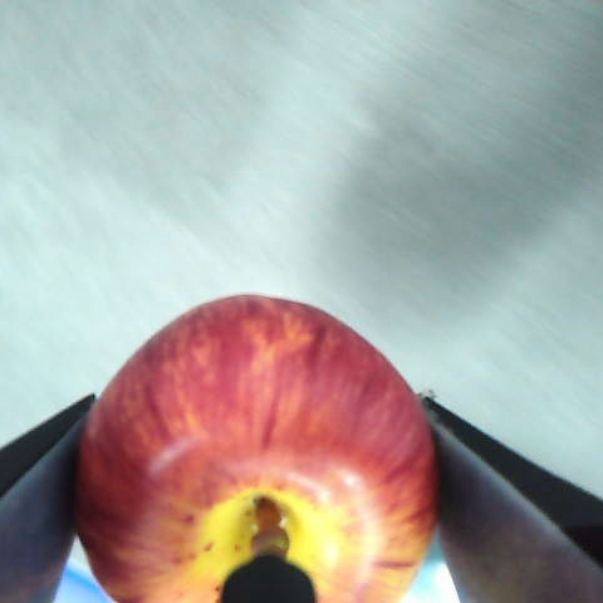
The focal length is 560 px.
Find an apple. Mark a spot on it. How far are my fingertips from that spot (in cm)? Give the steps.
Where the fingertips would meet: pixel (259, 408), depth ≈ 13.4 cm
Apple: pixel (256, 432), depth ≈ 9.1 cm
Forward = object depth - fingertip depth = 9.1 - 13.4 = -4.3 cm
Right of the fingertips ≈ 0.0 cm
Down from the fingertips ≈ -0.5 cm
Total distance = √(forward² + right² + down²) = √((-4.3)² + 0.0² + (-0.5)²) = 4.3 cm
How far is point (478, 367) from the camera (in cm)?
25.0
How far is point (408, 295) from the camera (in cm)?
24.5
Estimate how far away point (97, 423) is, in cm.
10.2
